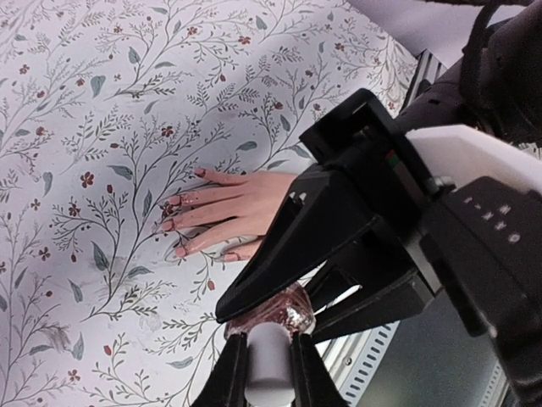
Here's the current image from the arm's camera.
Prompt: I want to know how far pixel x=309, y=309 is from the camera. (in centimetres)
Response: 11.0 centimetres.

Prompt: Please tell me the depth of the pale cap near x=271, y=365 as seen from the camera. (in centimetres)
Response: 7.3 centimetres.

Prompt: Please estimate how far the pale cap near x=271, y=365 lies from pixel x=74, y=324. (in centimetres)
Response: 26.7 centimetres.

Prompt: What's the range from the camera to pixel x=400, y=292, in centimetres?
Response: 9.8 centimetres.

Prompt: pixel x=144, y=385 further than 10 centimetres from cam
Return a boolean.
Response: True

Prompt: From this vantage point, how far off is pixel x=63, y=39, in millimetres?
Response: 286 millimetres.

